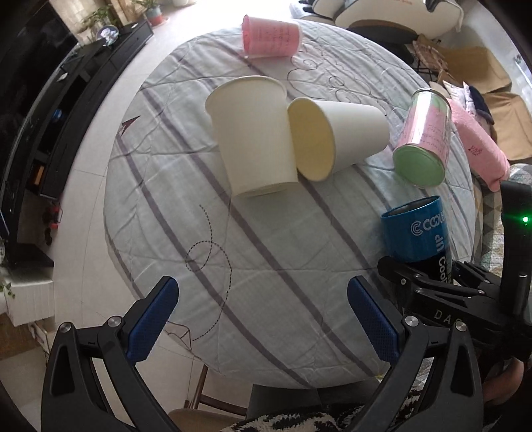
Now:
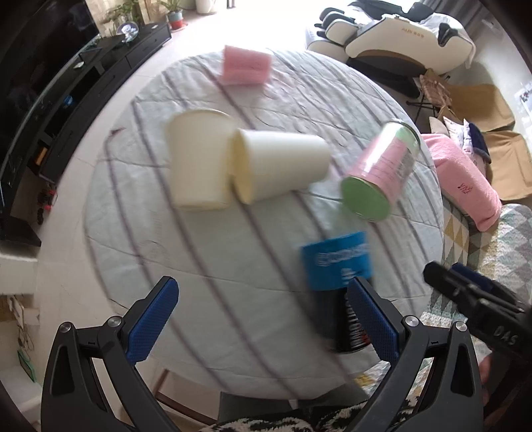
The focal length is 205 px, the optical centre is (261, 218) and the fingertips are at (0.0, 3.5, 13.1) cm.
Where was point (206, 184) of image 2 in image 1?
[274, 163]
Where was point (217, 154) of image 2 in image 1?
[280, 128]
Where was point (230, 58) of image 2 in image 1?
[255, 30]
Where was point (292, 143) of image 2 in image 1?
[356, 112]
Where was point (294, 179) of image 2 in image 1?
[362, 150]
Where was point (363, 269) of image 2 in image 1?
[445, 234]
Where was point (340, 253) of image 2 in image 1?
[433, 219]
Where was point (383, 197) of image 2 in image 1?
[439, 164]
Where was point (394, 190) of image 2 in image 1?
[445, 157]
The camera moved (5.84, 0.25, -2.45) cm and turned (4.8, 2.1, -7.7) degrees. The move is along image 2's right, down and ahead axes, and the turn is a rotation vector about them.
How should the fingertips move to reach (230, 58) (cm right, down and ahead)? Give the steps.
In image 1: (255, 30)
Lens distortion: too large to triangulate
Estimated depth ≈ 20.2 cm
Right of the camera ≈ -4.0 cm
Down from the camera ≈ -20.5 cm
From the fingertips = (right, down, depth) − fingertips = (-4.0, -20.5, 20.2) − (0.0, 3.5, 13.1) = (-4.0, -24.0, 7.1) cm
Is that point where the fingertips would close? no
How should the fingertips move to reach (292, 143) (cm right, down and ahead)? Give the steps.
In image 1: (356, 112)
Lens distortion: too large to triangulate
Estimated depth ≈ 17.9 cm
Right of the camera ≈ 2.9 cm
Down from the camera ≈ -7.0 cm
From the fingertips = (right, down, depth) − fingertips = (2.9, -7.0, 17.9) − (0.0, 3.5, 13.1) = (2.9, -10.5, 4.8) cm
Is that point where the fingertips would close? no
